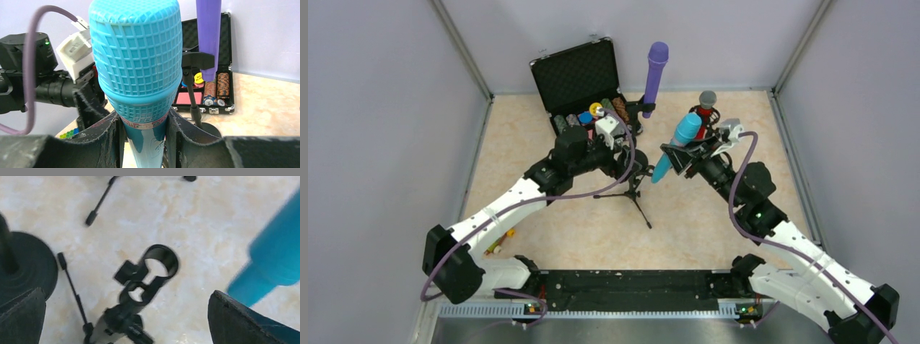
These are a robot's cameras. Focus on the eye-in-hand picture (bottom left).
The remaining forward travel before the fingers are even with the small black tripod stand located at x=145, y=275 is 4.5 cm.
The Euclidean distance from the gripper fingertips to the tall round-based stand located at x=9, y=270 is 23.8 cm.
In this image, the small black tripod stand located at x=145, y=275 sits on the gripper's right.
